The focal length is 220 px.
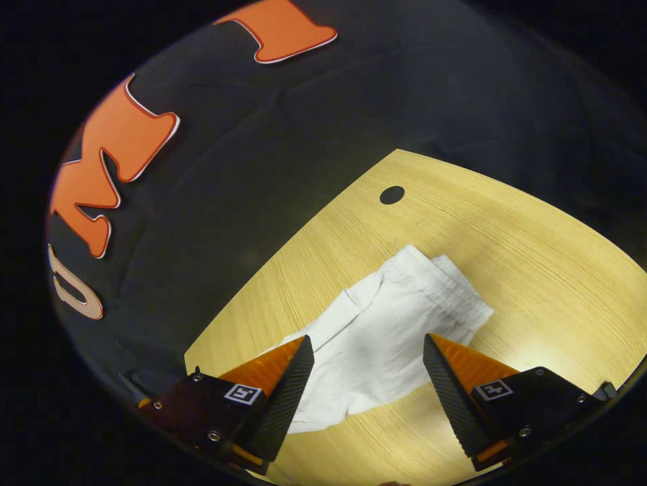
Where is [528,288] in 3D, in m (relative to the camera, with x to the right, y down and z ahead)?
(0.255, 0.066, 0.176)

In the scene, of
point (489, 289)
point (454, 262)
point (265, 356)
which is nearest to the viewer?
point (265, 356)

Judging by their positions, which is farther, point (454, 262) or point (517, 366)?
point (454, 262)

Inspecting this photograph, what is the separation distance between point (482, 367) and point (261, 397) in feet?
0.351

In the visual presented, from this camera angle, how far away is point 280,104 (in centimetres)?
31.1

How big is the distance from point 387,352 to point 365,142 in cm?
50.0

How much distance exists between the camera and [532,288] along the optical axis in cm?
17.1

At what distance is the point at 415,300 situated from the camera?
25.9 centimetres

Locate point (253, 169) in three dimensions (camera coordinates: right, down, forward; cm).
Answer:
(-14.1, -16.0, 38.7)

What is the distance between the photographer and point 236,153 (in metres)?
0.344

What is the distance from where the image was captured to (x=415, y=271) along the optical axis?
0.912 ft

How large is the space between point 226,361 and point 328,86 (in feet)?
2.437

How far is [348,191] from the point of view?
1.790ft

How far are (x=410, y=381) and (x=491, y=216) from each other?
305 millimetres

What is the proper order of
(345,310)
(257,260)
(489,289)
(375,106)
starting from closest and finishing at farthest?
(489,289), (345,310), (375,106), (257,260)

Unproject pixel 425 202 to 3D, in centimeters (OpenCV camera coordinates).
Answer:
(19.1, -8.8, 37.0)

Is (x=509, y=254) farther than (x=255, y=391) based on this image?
Yes

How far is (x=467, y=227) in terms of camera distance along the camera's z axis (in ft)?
0.941

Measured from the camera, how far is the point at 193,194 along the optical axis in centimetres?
35.2

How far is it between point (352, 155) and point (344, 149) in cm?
3.5

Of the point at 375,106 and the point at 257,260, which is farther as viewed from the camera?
the point at 257,260

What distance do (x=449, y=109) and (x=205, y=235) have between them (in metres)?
0.718

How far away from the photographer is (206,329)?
0.596 metres
